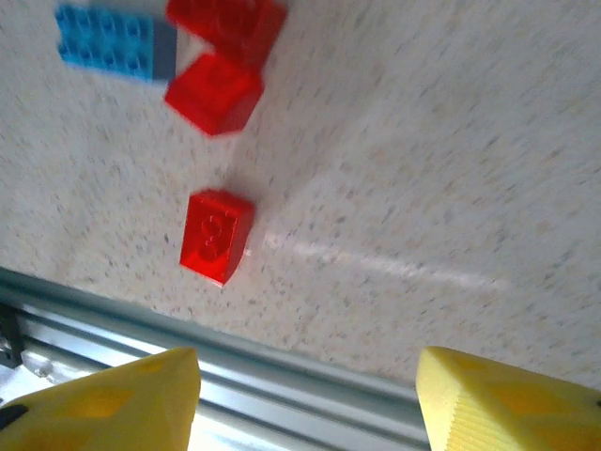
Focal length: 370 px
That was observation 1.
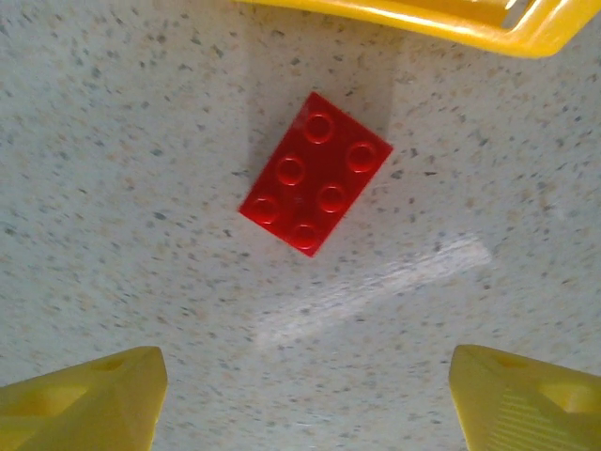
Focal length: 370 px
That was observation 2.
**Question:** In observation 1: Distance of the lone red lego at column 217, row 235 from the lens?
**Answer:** about 207 mm

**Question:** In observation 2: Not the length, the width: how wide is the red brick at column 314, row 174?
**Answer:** about 30 mm

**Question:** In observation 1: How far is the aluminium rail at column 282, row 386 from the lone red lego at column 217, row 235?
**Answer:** about 125 mm

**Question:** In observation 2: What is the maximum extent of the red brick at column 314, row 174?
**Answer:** about 47 mm

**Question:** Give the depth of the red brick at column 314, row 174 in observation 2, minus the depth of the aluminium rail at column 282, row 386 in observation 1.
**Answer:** -140 mm

